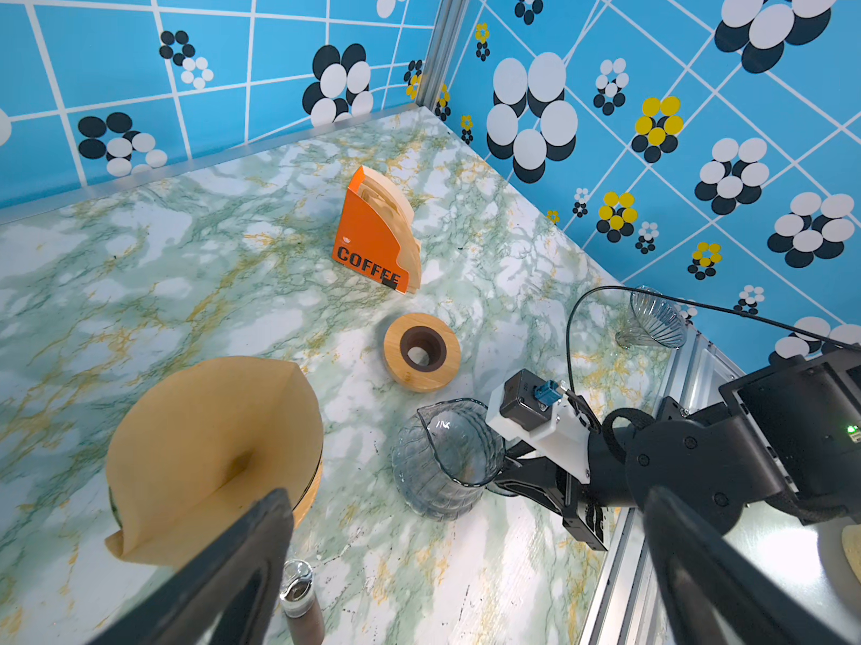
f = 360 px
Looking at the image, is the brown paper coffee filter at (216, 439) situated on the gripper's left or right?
Left.

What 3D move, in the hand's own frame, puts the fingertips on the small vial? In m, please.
The fingertips need to go 0.104 m to the left, 0.174 m down and 0.064 m forward.

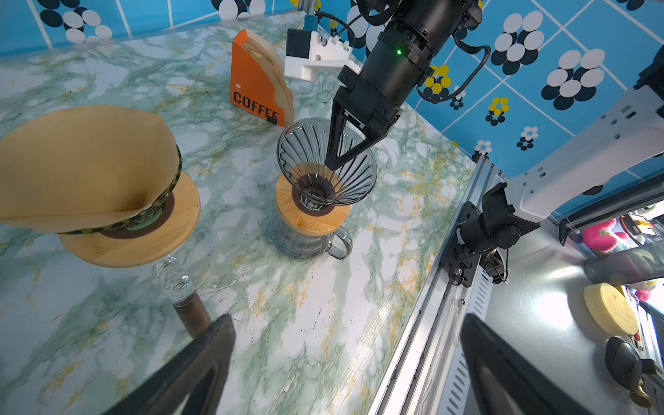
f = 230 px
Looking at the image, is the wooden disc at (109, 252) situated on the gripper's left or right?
Left.

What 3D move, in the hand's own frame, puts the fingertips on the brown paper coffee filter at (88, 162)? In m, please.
The fingertips need to go 0.199 m to the left, 0.026 m up and 0.112 m forward.

